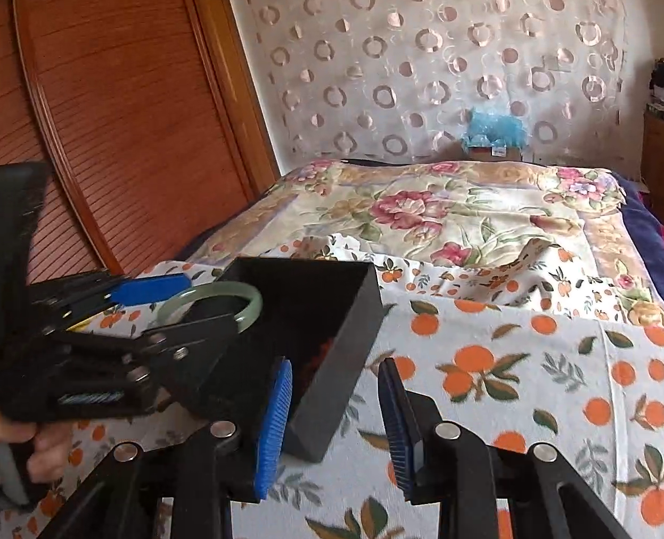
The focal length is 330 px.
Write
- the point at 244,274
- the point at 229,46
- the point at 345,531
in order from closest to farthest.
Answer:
1. the point at 345,531
2. the point at 244,274
3. the point at 229,46

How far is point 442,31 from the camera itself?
54.55 inches

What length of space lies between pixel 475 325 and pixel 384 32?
1917 mm

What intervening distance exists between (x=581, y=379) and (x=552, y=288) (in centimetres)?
35.6

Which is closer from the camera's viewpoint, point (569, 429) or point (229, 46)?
point (569, 429)

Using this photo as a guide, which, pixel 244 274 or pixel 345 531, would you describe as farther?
pixel 244 274

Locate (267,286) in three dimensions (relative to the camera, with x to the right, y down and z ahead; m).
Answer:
(-0.054, 0.014, 0.274)

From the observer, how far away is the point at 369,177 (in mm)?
1295

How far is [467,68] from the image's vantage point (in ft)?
4.842

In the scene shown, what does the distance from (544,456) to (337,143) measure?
87.04 inches

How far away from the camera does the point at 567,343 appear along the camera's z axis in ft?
0.608

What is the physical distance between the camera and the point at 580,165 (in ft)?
4.685

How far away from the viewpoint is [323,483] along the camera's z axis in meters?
0.160

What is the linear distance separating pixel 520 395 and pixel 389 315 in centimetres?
12.1

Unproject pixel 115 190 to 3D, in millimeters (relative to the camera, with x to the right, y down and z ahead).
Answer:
(-655, -248, 820)

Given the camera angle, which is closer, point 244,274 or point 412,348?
point 412,348

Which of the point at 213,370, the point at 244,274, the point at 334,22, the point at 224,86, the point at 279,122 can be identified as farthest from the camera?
the point at 279,122

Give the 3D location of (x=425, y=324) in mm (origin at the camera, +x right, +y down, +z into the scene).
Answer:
(71, 41, 241)

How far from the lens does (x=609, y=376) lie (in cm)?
15.3

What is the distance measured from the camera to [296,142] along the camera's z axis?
86.10 inches

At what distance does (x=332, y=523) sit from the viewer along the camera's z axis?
139mm

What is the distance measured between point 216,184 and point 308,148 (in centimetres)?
113.6

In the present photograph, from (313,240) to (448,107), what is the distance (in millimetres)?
1467
